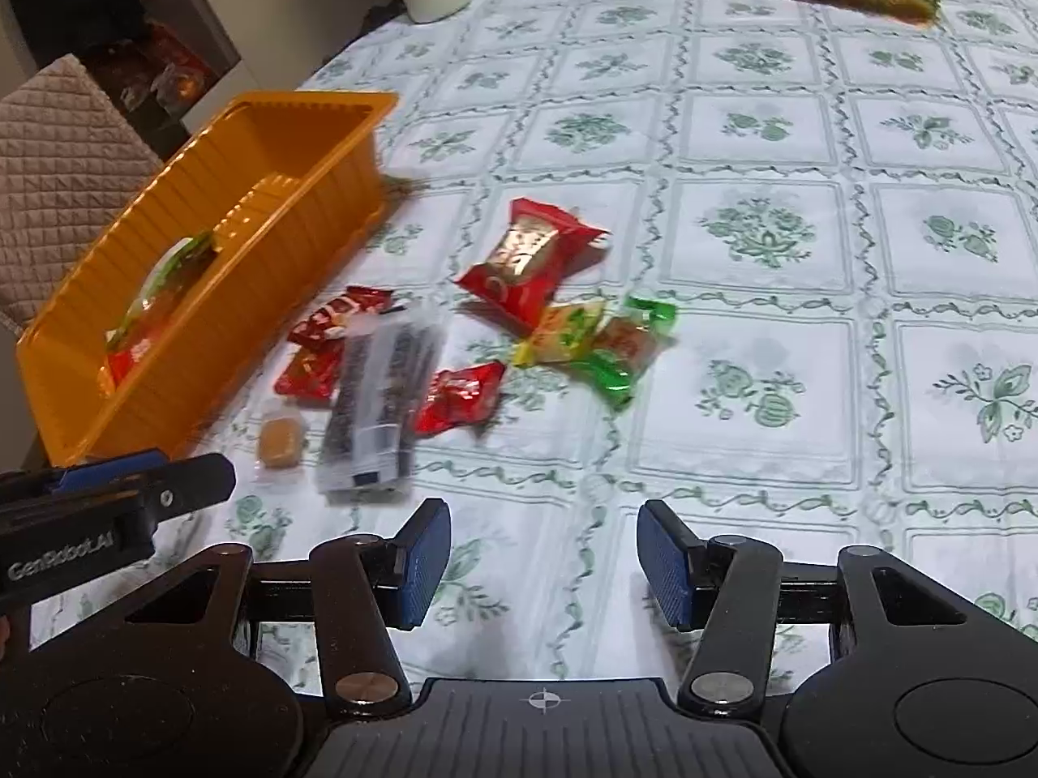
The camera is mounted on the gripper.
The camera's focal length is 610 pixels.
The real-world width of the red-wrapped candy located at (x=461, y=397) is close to 0.9 inches.
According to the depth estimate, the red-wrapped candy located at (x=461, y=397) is 9.2 inches from the camera.
